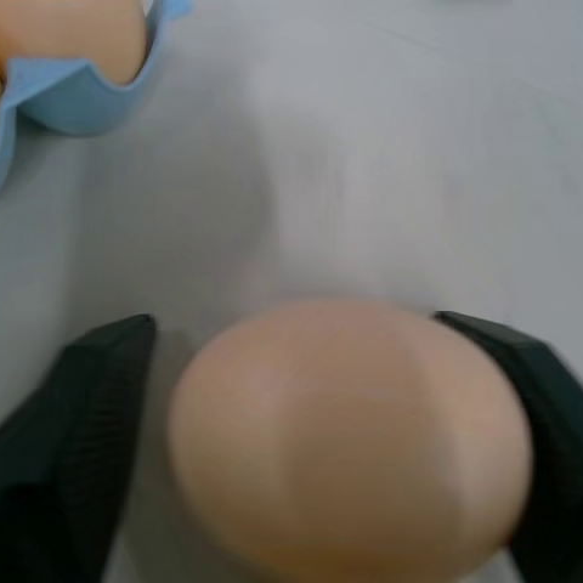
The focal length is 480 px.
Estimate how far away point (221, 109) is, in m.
0.135
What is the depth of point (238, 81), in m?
0.140
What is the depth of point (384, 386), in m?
0.063
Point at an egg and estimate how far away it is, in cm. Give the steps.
Location: (350, 440)
Endpoints: (169, 441), (530, 441)
Apparent size = 530 − 169 = 361 px
Actual size ≈ 5.0 cm
Depth = focal length × actual size ÷ apparent size = 480 × 5.0 ÷ 361 = 6.6 cm
